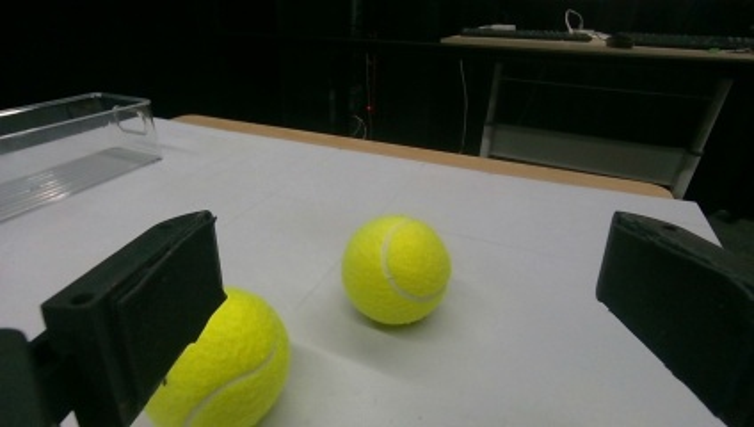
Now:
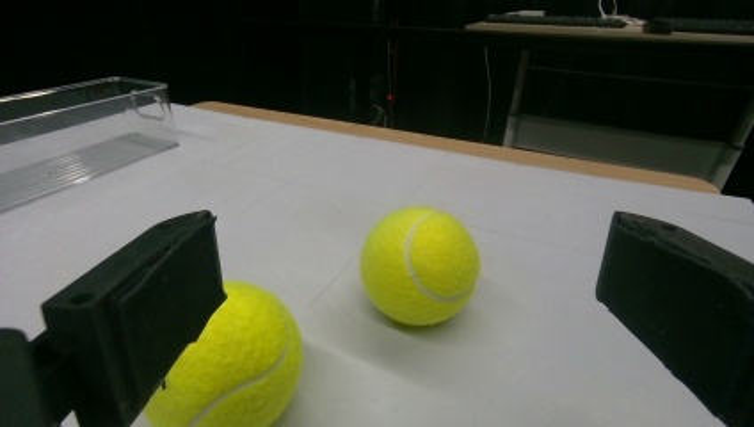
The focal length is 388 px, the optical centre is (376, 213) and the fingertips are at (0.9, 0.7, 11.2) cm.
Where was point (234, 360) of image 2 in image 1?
[229, 356]
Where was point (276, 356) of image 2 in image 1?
[266, 353]
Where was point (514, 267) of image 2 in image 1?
[485, 270]
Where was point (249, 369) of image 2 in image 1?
[243, 364]
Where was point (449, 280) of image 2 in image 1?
[422, 281]
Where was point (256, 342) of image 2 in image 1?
[248, 340]
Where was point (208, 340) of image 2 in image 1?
[205, 339]
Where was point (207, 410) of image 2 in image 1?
[205, 401]
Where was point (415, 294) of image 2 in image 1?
[391, 295]
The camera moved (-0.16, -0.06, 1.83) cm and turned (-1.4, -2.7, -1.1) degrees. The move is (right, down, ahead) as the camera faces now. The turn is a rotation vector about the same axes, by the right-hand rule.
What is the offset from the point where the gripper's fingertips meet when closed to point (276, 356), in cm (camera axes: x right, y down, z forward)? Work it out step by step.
In image 1: (266, 353)
Lens distortion: small
Without the rotation = (266, 353) rotated by (1.4, 2.7, 1.1) degrees = (284, 339)
Parallax in y = 339 - 356 = -17 px
Pixels from centre = 339 - 213 = 126 px
Depth = (focal length * move down - pixels from centre * move ahead) / parallax = (388 * (-0.06) - 126 * 1.83) / (-17) = (-23.28 - 230.58) / (-17) = -253.86 / (-17) = 14.9 cm
Right of the camera = (x - centre x) * depth / focal length = (276 - 376) * 14.9 / 388 = -3.8 cm
Down from the camera = (y - centre y) * depth / focal length = (356 - 213) * 14.9 / 388 = 5.5 cm
From the fingertips = (right, down, depth) - fingertips = (-3.8, 5.5, 14.9) - (0.9, 0.7, 11.2) = (-4.7, 4.8, 3.7) cm
Is that point where the fingertips would close? no
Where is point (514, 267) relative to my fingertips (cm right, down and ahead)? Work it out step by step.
In image 1: (485, 270)
Lens distortion: small, but the parallax is too slight for a reliable depth
Depth ≈ 26.9 cm
Right of the camera = (x - centre x) * depth / focal length = (514 - 376) * 26.9 / 388 = 9.6 cm
Down from the camera = (y - centre y) * depth / focal length = (267 - 213) * 26.9 / 388 = 3.7 cm
From the fingertips = (right, down, depth) - fingertips = (9.6, 3.7, 26.9) - (0.9, 0.7, 11.2) = (8.7, 3.0, 15.7) cm
Is that point where the fingertips would close? no
